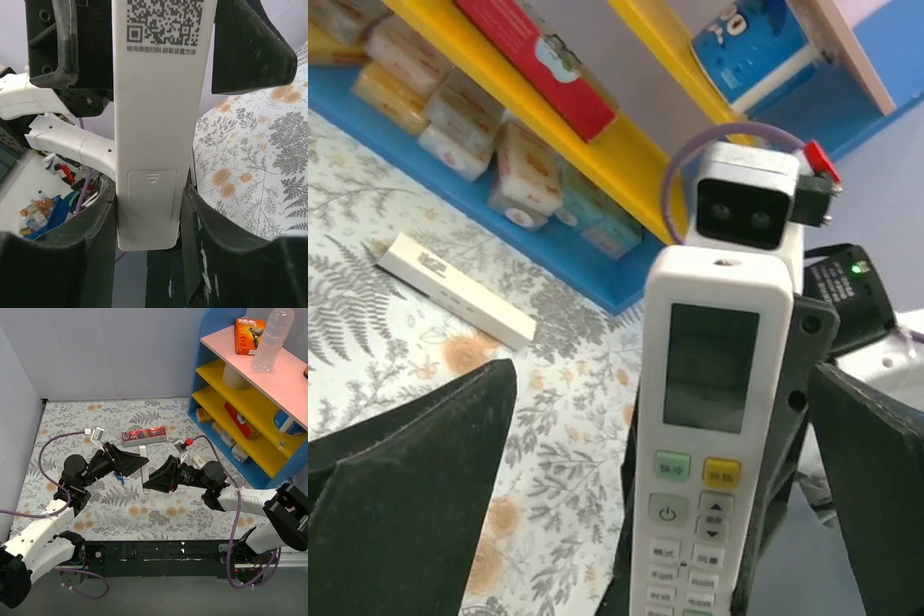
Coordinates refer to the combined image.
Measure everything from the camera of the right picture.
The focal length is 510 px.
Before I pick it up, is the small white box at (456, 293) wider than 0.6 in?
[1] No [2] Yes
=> [2] Yes
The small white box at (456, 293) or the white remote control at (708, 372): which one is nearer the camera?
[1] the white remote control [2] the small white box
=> [1] the white remote control
